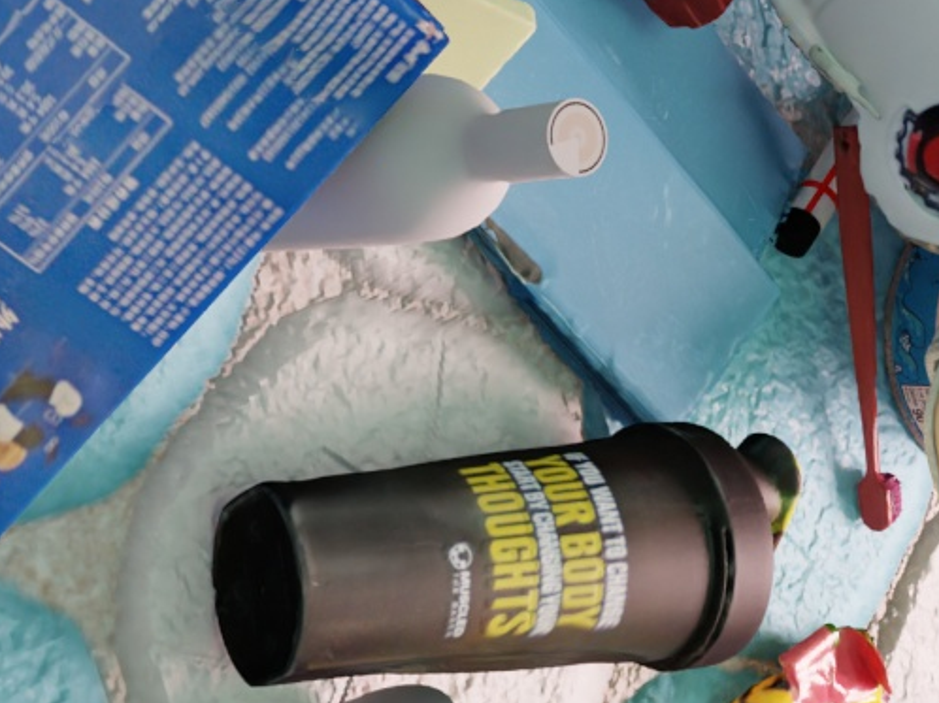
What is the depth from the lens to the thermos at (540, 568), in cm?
63.9
